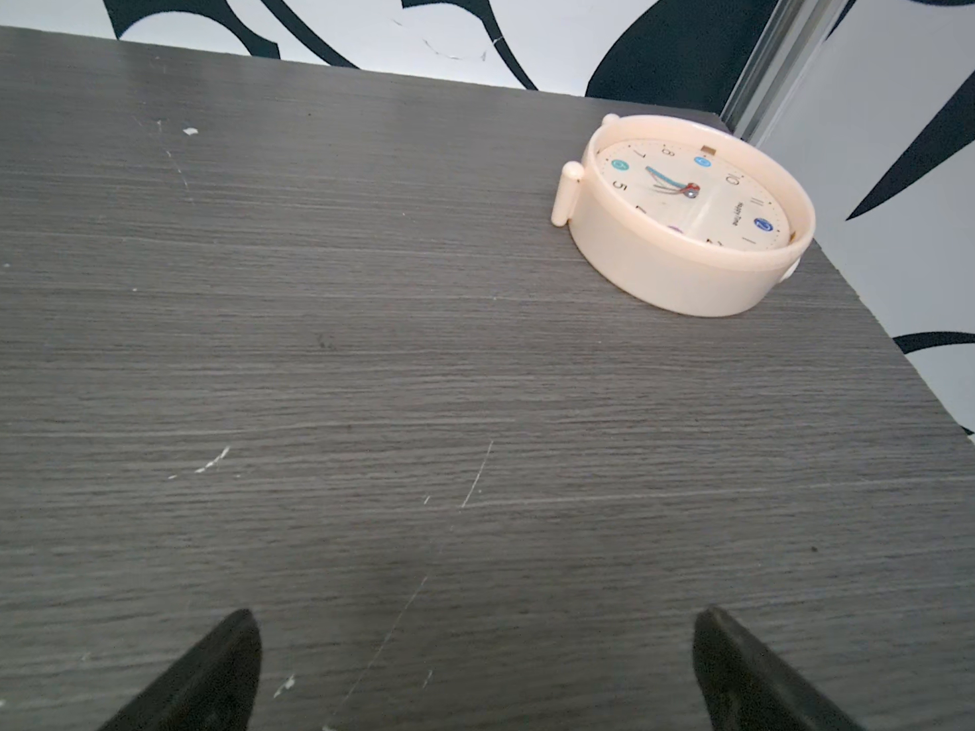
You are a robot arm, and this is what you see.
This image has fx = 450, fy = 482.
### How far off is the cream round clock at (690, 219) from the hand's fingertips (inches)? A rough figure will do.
Roughly 8 in.

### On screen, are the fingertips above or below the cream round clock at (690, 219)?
Below.

